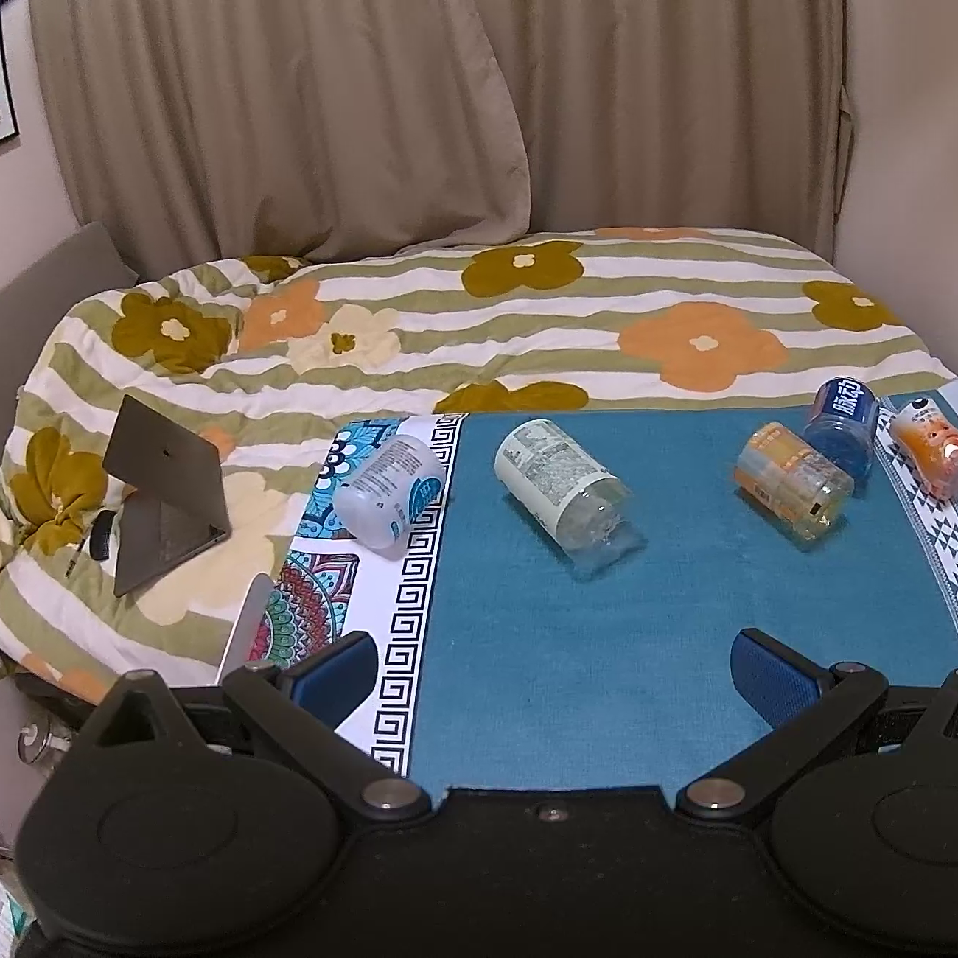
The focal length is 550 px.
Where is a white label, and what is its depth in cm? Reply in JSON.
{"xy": [541, 463], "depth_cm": 38.5}
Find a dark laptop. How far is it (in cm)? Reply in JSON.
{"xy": [180, 523], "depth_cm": 68.7}
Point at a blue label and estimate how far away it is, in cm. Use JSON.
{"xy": [840, 397], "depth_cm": 41.9}
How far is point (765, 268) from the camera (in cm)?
111.7
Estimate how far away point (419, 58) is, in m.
0.959
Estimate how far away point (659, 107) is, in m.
1.147
